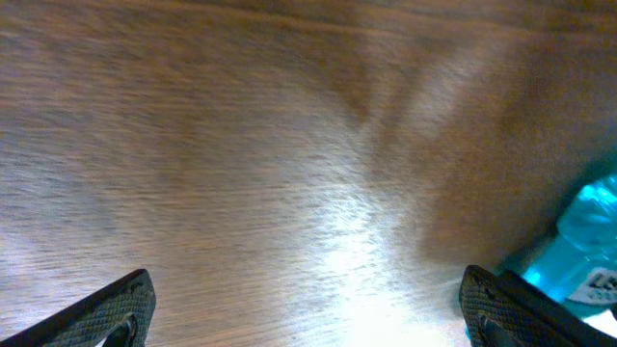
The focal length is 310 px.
Tell me the gap between the fingertips and the bottle. Answer in a sentence.
Answer:
The fingertips are 6.6 in from the bottle.
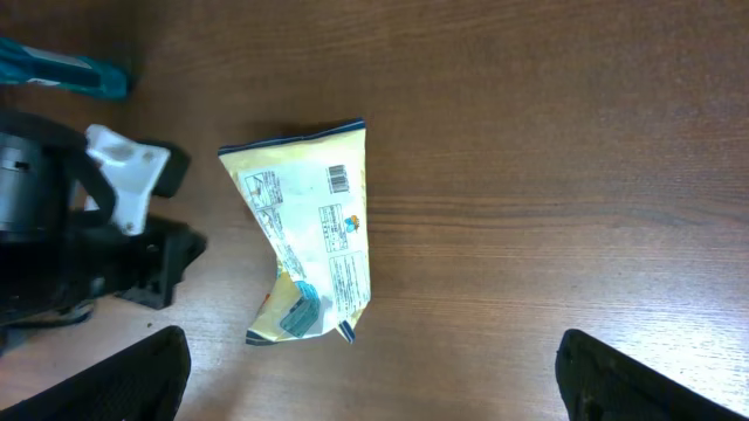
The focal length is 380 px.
Tell me the gap between the fingertips and the packet. Answer in a sentence.
Answer:
The fingertips are 9.4 in from the packet.
